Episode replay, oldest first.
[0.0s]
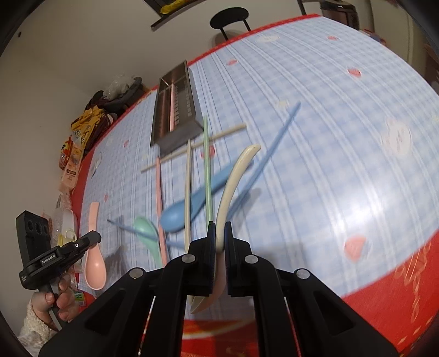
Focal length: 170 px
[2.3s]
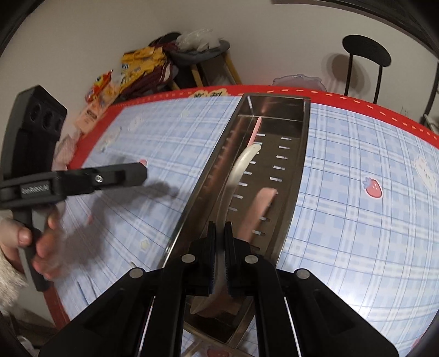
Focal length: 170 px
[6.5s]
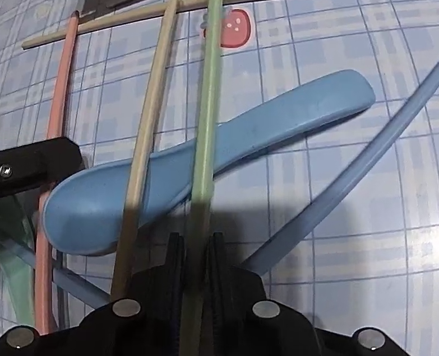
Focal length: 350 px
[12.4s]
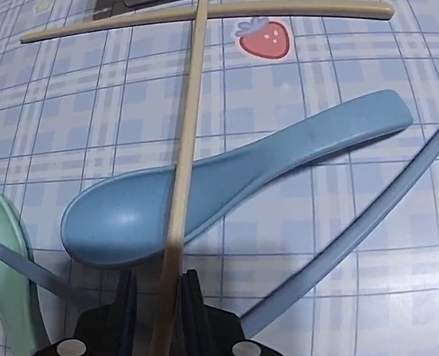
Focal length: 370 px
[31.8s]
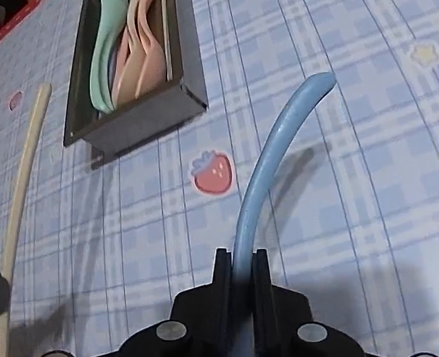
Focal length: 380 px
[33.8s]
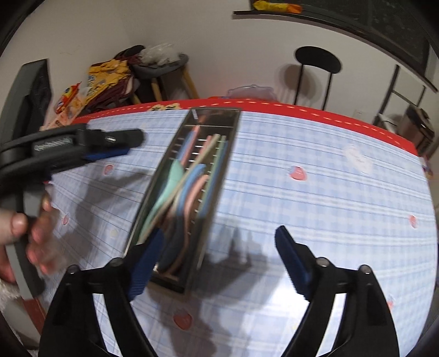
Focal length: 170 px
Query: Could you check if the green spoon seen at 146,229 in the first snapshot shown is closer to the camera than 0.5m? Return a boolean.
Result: true
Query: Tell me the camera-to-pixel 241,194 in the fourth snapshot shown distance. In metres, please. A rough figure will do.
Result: 0.13m
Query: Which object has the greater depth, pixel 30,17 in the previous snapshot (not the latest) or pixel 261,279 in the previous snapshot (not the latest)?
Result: pixel 30,17 in the previous snapshot (not the latest)
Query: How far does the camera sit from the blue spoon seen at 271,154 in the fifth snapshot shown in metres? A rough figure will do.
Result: 0.12m
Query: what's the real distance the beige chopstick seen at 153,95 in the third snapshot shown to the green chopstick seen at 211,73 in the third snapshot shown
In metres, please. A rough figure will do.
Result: 0.03m
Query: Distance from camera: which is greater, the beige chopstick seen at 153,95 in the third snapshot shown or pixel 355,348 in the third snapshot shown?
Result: the beige chopstick seen at 153,95 in the third snapshot shown
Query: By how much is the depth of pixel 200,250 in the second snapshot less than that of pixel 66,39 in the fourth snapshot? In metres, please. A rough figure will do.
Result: 0.11m
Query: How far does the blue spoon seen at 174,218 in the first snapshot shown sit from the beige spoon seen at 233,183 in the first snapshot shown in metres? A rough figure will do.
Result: 0.13m
